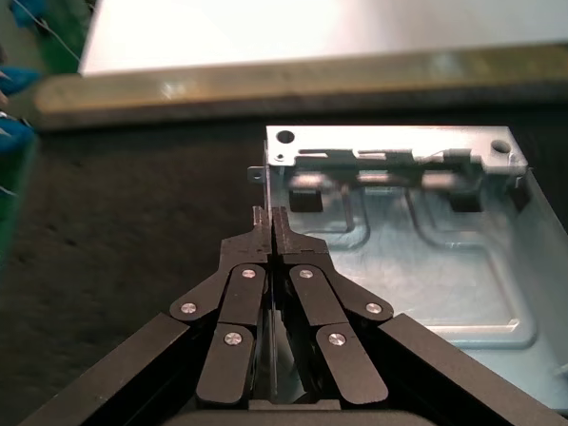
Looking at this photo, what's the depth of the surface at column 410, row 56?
The distance from the camera to the surface at column 410, row 56 comes out to 365 millimetres.
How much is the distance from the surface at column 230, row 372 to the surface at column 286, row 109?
The distance from the surface at column 230, row 372 to the surface at column 286, row 109 is 282 millimetres.
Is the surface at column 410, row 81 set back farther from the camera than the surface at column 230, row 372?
yes
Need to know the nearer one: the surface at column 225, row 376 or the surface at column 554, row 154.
Of the surface at column 554, row 154 and the surface at column 225, row 376, the one nearer the lens is the surface at column 225, row 376.
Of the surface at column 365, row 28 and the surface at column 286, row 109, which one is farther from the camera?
In this photo, of the surface at column 286, row 109 and the surface at column 365, row 28, the more distant one is the surface at column 365, row 28.
